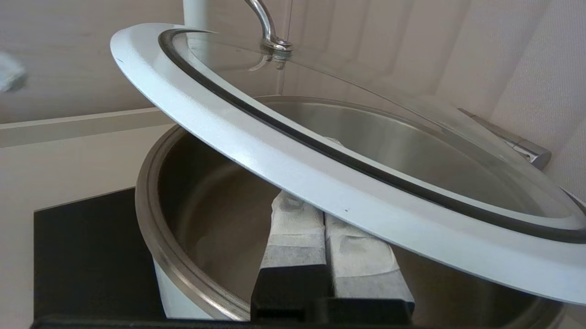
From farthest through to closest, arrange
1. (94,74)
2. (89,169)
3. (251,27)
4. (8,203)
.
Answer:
(251,27) > (94,74) > (89,169) > (8,203)

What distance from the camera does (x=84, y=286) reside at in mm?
243

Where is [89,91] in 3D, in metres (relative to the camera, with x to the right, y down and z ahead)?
(-0.332, -0.122, 0.473)

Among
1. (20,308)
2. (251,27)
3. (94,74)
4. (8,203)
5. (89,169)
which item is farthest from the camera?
(251,27)

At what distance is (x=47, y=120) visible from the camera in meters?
0.42

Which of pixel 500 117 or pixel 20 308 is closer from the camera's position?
pixel 20 308

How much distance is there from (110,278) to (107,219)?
0.08 metres

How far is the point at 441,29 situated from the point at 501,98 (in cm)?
12.0

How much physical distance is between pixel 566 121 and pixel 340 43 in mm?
352

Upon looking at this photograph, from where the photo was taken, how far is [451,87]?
15.10 inches

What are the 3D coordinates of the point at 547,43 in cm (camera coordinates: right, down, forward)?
(26.0, -12.6, 29.9)

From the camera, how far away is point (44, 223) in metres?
0.29

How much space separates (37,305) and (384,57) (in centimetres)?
49.8

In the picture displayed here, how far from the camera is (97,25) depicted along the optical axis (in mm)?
443

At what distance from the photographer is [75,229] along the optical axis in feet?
0.96

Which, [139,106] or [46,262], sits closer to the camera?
[46,262]

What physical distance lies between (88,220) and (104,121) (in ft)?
0.70

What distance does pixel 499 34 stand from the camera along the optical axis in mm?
331

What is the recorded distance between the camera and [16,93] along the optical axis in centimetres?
42.5

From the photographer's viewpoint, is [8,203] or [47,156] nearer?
[8,203]

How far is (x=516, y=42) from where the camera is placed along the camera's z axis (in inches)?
12.60

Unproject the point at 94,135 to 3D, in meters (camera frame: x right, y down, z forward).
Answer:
(-0.312, -0.048, 0.454)

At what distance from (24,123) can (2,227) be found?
0.20 metres
